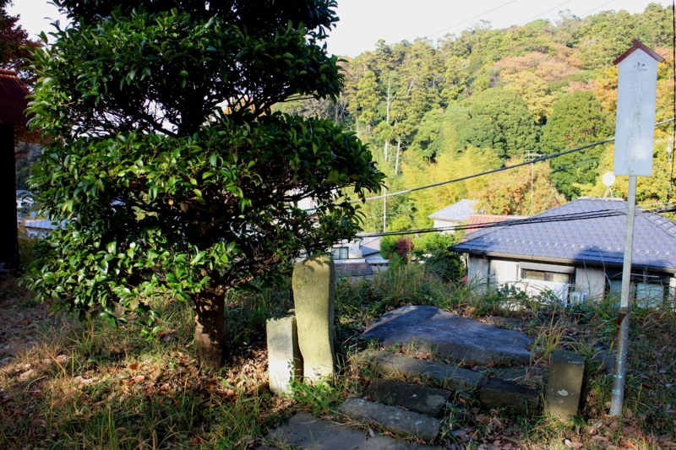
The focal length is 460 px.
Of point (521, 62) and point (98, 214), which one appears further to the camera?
point (521, 62)

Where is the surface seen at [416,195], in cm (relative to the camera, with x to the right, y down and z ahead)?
(616, -233, 3588)

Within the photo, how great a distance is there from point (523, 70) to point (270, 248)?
44.7 m

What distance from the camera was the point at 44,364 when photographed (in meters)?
4.14

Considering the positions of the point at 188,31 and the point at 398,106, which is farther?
the point at 398,106

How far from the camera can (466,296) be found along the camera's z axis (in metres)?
5.45

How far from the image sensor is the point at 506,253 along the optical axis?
14109 mm

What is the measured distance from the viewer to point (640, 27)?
1455 inches

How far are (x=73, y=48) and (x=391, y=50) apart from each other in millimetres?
55910

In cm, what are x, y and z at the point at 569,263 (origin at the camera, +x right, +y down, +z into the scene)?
(660, 111, 1301)

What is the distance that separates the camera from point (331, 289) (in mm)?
3621

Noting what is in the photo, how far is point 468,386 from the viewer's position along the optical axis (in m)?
3.41

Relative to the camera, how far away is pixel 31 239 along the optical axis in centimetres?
923

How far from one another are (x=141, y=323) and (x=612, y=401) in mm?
3389

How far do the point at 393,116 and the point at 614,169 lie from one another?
1683 inches

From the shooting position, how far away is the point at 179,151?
2836 mm

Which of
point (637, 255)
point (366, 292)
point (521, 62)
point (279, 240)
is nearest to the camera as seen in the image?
point (279, 240)

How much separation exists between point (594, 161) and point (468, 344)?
32.4 metres

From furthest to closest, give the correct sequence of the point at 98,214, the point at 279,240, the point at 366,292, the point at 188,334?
the point at 366,292 > the point at 188,334 > the point at 279,240 > the point at 98,214

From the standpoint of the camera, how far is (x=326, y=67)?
3.42 metres

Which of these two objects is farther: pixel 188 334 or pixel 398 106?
pixel 398 106

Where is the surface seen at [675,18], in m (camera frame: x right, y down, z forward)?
(4.84, -2.97, 6.54)

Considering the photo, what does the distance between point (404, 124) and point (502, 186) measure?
59.0 feet
